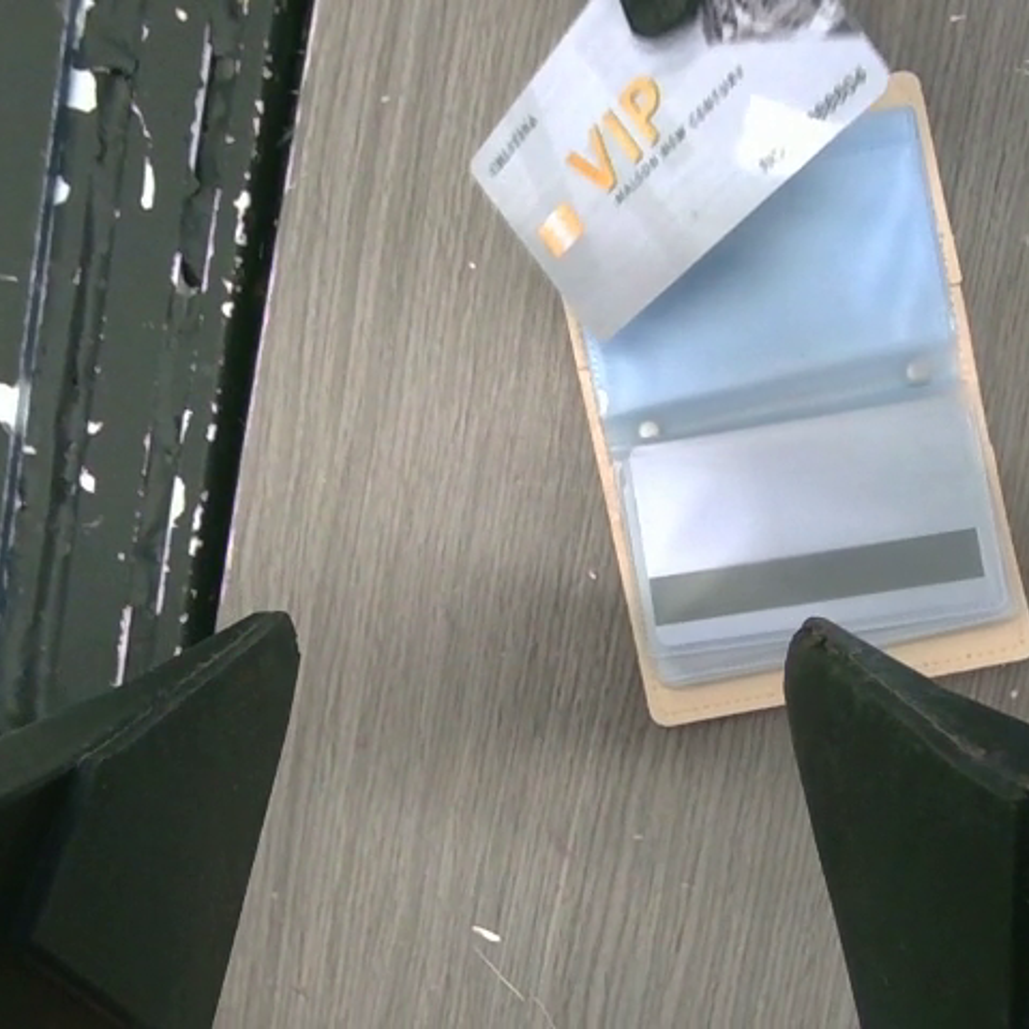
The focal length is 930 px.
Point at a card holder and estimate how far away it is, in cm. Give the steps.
Location: (785, 397)
Opposite edges: (598, 437), (961, 361)
Span in the image = sqrt((961 - 598)^2 + (437 - 361)^2) = 371 px
Physical span ≈ 9.7 cm
Distance = focal length * physical span / span in the image = 930 * 9.7 / 371 = 24.3 cm
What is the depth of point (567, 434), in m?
0.259
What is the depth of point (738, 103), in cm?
17.7
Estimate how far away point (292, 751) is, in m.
0.274
